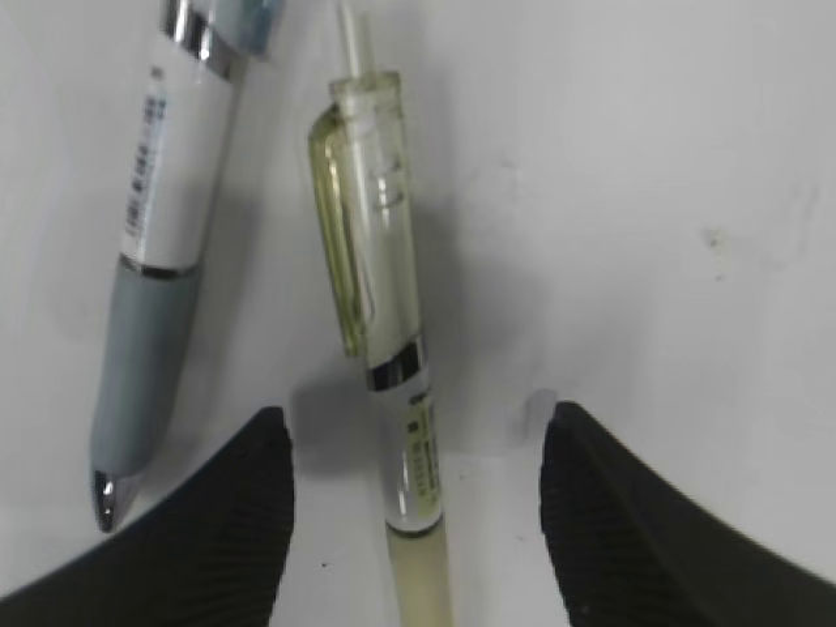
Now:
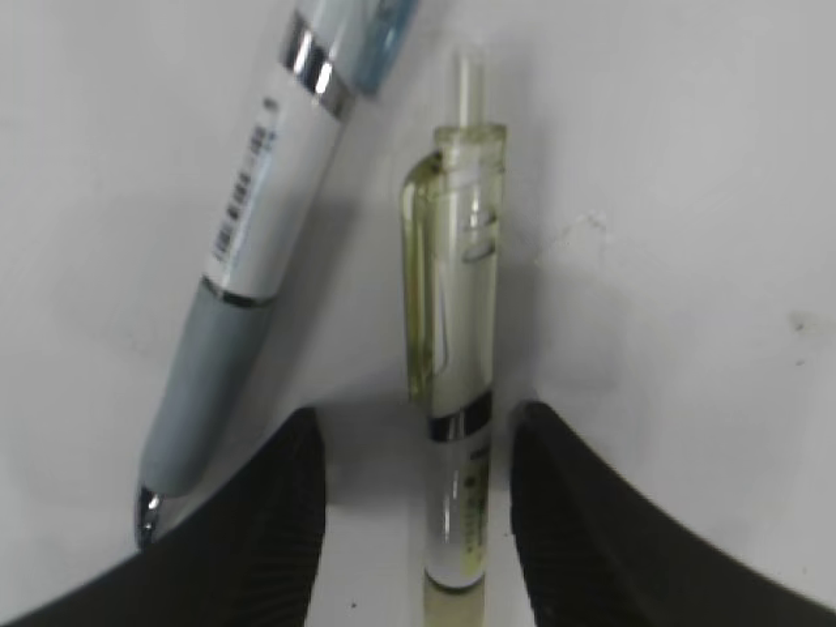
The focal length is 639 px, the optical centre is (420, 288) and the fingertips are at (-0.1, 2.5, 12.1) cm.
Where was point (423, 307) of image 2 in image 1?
[345, 264]
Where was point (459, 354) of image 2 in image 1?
[384, 302]
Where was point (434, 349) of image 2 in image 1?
[361, 301]
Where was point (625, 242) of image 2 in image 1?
[532, 178]
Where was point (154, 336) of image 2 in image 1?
[87, 322]
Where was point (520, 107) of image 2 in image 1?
[412, 56]
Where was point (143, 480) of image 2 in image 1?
[94, 466]
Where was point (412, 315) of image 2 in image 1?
[336, 273]
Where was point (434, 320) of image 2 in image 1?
[357, 274]
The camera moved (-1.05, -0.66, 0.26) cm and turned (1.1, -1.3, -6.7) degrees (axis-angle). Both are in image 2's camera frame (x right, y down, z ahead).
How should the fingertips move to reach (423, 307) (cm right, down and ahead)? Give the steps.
In image 1: (345, 264)
Lens distortion: small
Corrected for the turn = (345, 264) rotated by (-1.1, 1.3, 6.7) degrees = (362, 269)
Disparity in x = 362 − 423 = -61 px
Pixels from centre = 362 − 420 = -58 px
Depth = (focal length × move right − pixels from centre × move ahead) / disparity = (639 × (-1.05) − (-58) × 0.26) / (-61) = (-670.95 − (-15.08)) / (-61) = -655.87 / (-61) = 10.8 cm
Right of the camera = (x − centre x) × depth / focal length = (423 − 420) × 10.8 / 639 = 0.1 cm
Down from the camera = (y − centre y) × depth / focal length = (307 − 288) × 10.8 / 639 = 0.3 cm
From the fingertips = (right, down, depth) − fingertips = (0.1, 0.3, 10.8) − (-0.1, 2.5, 12.1) = (0.2, -2.2, -1.3) cm
Between the fingers? no
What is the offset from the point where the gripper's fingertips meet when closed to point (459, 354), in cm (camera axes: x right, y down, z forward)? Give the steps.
In image 1: (384, 302)
Lens distortion: small
Corrected for the turn = (384, 302) rotated by (-1.1, 1.3, 6.7) degrees = (396, 311)
Disparity in x = 396 − 459 = -63 px
Pixels from centre = 396 − 420 = -24 px
Depth = (focal length × move right − pixels from centre × move ahead) / disparity = (639 × (-1.05) − (-24) × 0.26) / (-63) = (-670.95 − (-6.24)) / (-63) = -664.71 / (-63) = 10.6 cm
Right of the camera = (x − centre x) × depth / focal length = (459 − 420) × 10.6 / 639 = 0.6 cm
Down from the camera = (y − centre y) × depth / focal length = (354 − 288) × 10.6 / 639 = 1.1 cm
From the fingertips = (right, down, depth) − fingertips = (0.6, 1.1, 10.6) − (-0.1, 2.5, 12.1) = (0.7, -1.4, -1.5) cm
Between the fingers? no
